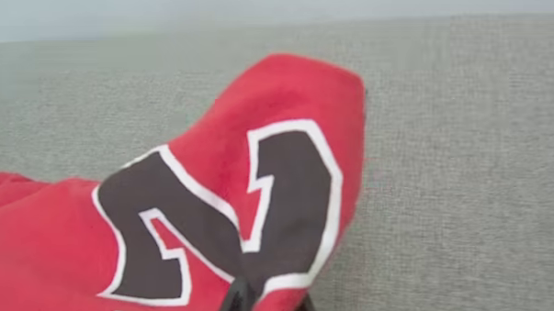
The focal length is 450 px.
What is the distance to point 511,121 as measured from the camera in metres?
0.229

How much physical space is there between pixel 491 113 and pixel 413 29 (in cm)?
10.6

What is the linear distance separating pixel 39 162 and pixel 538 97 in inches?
10.63

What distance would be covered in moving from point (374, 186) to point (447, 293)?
5.9 centimetres

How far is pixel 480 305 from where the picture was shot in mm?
161

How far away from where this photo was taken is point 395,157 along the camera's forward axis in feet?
0.722

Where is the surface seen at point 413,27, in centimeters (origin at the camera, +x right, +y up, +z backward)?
(9.2, 8.5, -32.1)

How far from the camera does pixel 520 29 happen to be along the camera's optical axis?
30.0 cm

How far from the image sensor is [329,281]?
0.176 m

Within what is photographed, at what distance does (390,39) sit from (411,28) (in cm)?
2.2

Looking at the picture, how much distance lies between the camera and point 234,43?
0.330 m

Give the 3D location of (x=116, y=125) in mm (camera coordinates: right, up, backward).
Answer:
(-94, 17, -269)

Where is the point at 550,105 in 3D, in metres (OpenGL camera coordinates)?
(0.139, 0.025, -0.235)

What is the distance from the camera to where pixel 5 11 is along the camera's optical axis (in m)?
0.707

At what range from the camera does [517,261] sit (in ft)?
0.567

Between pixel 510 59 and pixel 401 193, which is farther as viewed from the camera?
pixel 510 59

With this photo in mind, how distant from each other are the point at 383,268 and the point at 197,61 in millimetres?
200

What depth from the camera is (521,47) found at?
281 millimetres

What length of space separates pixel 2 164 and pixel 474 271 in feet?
0.823
